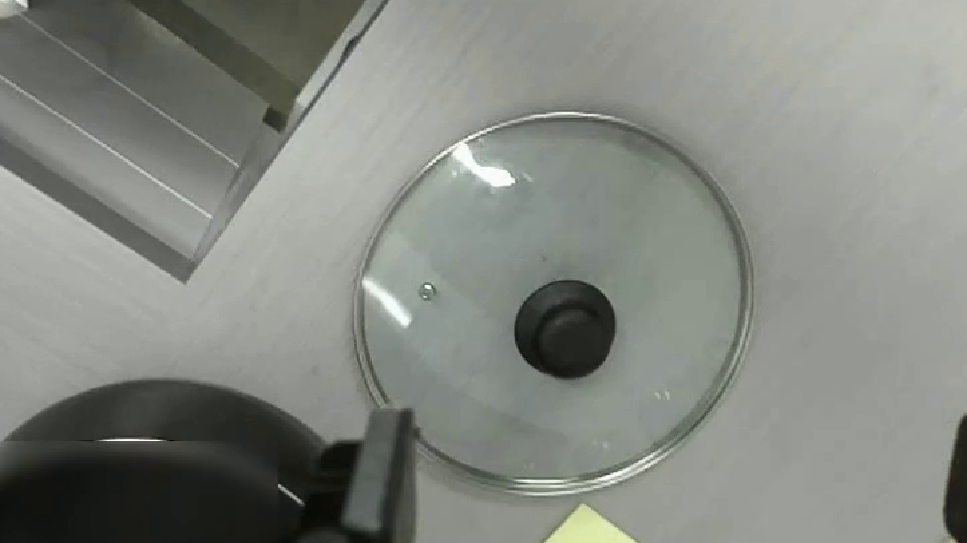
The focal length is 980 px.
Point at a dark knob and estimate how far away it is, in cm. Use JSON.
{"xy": [566, 317], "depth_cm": 55.0}
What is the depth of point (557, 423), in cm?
63.9
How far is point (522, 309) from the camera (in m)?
0.584
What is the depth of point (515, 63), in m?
0.549
